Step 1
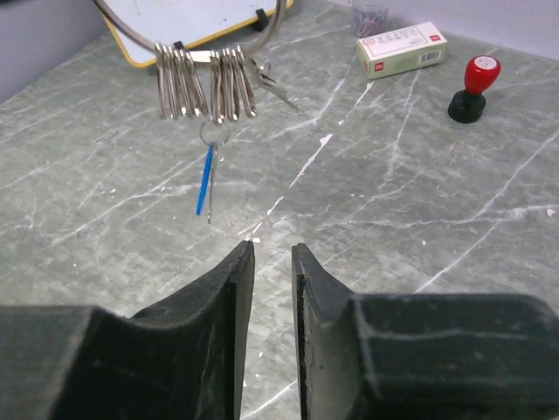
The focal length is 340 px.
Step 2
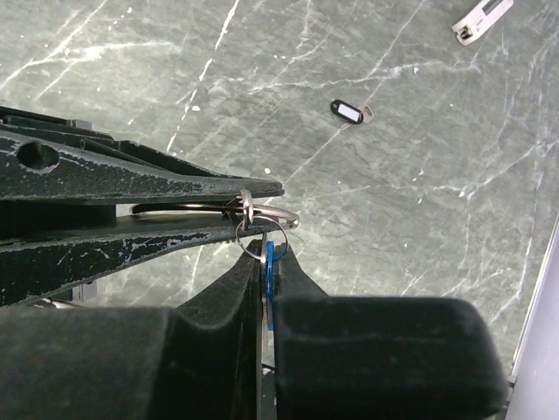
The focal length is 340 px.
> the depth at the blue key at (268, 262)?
11.9 cm.
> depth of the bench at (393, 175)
48.0 cm.
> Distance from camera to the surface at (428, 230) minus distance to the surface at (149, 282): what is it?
10.6 cm.
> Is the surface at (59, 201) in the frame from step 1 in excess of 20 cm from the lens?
Yep.
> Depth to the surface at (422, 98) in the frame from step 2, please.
49.4 cm.
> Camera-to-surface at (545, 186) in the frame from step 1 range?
37.8 cm.
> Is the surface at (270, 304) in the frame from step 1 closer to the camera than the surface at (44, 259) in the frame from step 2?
Nope.
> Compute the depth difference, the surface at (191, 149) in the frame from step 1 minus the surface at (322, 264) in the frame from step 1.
10.6 cm.
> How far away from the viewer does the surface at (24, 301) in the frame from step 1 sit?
36.8 cm.
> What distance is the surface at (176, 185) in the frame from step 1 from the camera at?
43.0 cm.
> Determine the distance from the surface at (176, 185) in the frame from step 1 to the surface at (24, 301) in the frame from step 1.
20.5 cm.
